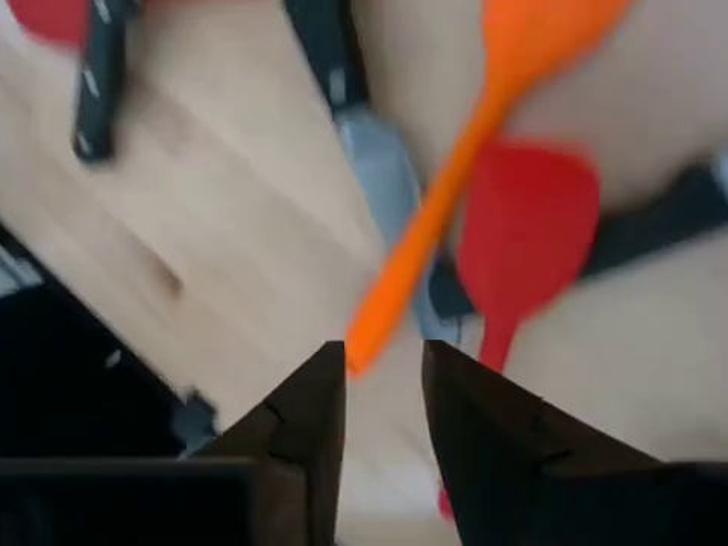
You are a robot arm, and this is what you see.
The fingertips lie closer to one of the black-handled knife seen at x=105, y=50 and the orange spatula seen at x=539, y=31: the orange spatula.
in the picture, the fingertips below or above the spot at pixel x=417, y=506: Above.
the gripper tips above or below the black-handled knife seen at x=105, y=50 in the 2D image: Below.
